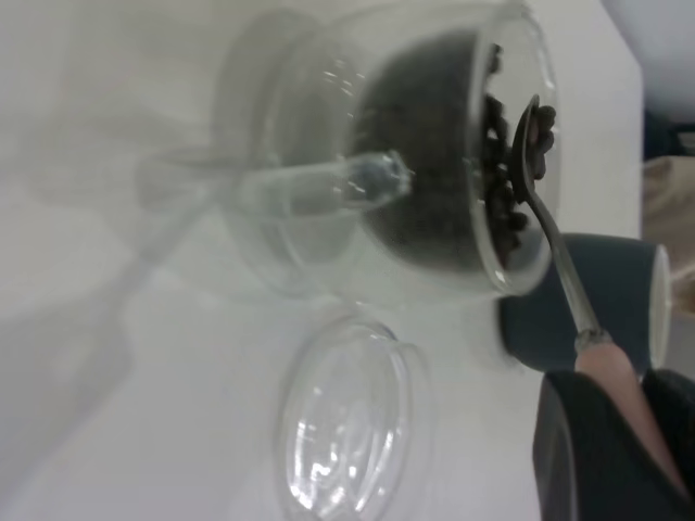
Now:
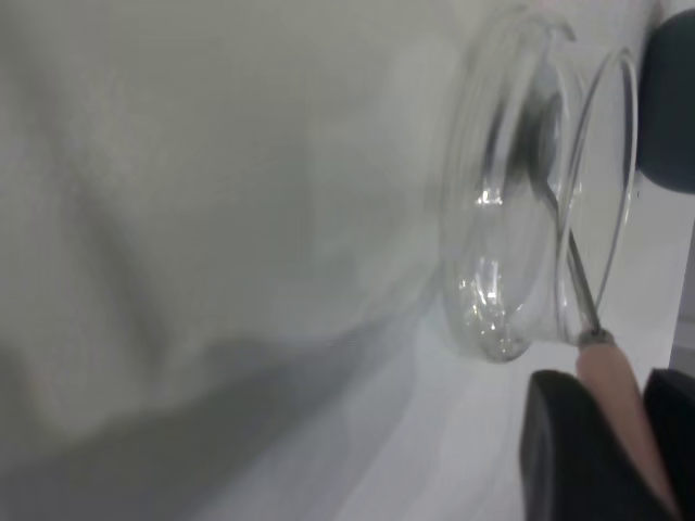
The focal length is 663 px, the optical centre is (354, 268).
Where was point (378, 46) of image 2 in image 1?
[217, 391]
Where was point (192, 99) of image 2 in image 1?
[91, 473]
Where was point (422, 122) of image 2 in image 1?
[260, 416]
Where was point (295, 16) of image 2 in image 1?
[155, 404]
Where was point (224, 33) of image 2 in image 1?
[109, 433]
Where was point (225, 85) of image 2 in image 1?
[110, 458]
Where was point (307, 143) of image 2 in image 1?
[167, 465]
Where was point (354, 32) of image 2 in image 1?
[198, 392]
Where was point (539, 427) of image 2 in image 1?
on the gripper
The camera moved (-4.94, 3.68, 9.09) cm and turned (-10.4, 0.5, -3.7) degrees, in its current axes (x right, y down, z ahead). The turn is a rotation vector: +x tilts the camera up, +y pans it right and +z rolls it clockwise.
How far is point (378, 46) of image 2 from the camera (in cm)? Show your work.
Match in image 1: (217, 391)
Lens distortion: small
Without the rotation = (217, 391) rotated by (10.4, -0.5, 3.7) degrees = (209, 260)
Disparity in y = 260 - 46 = 214 px
Pixels from centre = 260 - 268 = -8 px
Depth = (focal length * move down - pixels from centre * move ahead) / disparity = (663 * 3.68 - (-8) * 9.09) / 214 = (2439.84 - (-72.72)) / 214 = 2512.56 / 214 = 11.7 cm
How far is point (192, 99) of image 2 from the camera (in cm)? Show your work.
Match in image 1: (91, 473)
Lens distortion: small
Without the rotation = (91, 473) rotated by (10.4, -0.5, 3.7) degrees = (85, 331)
Disparity in y = 331 - 99 = 232 px
Pixels from centre = 331 - 268 = 63 px
Depth = (focal length * move down - pixels from centre * move ahead) / disparity = (663 * 3.68 - 63 * 9.09) / 232 = (2439.84 - 572.67) / 232 = 1867.17 / 232 = 8.0 cm
